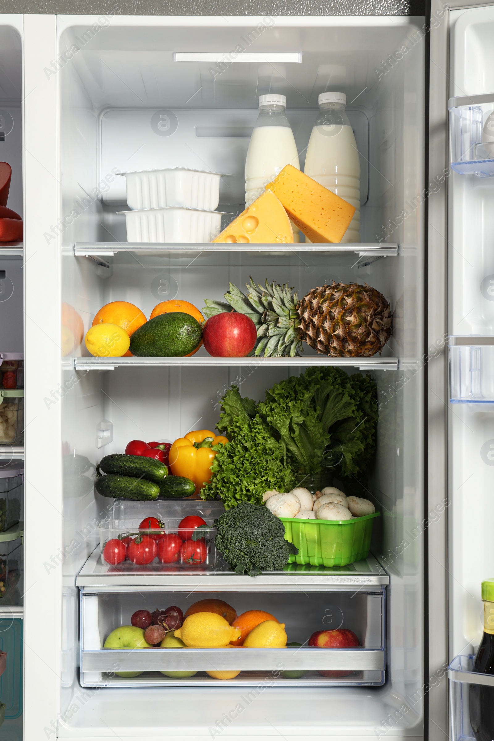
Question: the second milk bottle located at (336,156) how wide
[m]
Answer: 0.09

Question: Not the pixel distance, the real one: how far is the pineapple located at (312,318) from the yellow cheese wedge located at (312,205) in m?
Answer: 0.19

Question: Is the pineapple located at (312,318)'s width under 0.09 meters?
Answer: no

